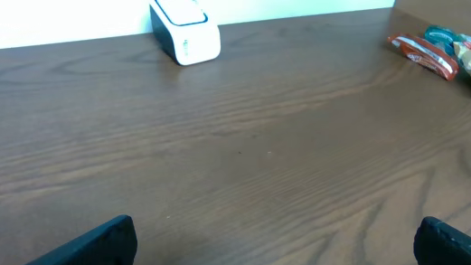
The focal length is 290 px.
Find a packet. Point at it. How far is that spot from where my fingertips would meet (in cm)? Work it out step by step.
Where the fingertips would meet: at (270, 232), depth ≈ 9.5 cm
Packet: at (417, 48), depth ≈ 62.2 cm
Forward = object depth − fingertip depth = 62.2 − 9.5 = 52.7 cm
Right of the fingertips ≈ 30.7 cm
Down from the fingertips ≈ -20.5 cm
Distance = √(forward² + right² + down²) = √(52.7² + 30.7² + (-20.5)²) = 64.3 cm
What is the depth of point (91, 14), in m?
0.522
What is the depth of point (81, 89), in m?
0.423
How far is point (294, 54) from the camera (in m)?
0.613
